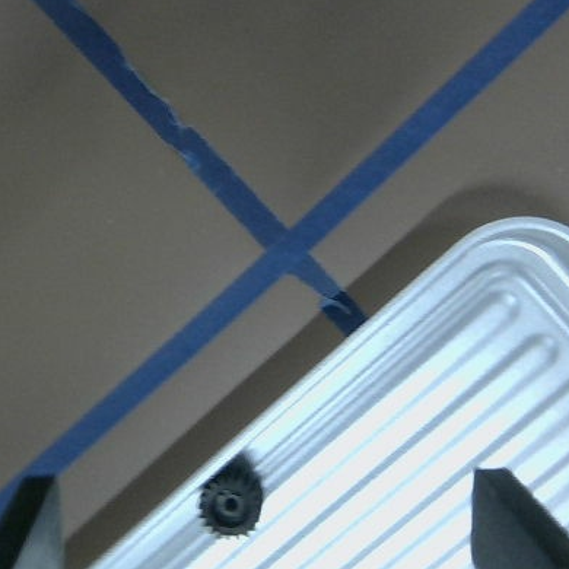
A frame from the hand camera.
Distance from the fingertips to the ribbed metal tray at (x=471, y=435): 100 mm.
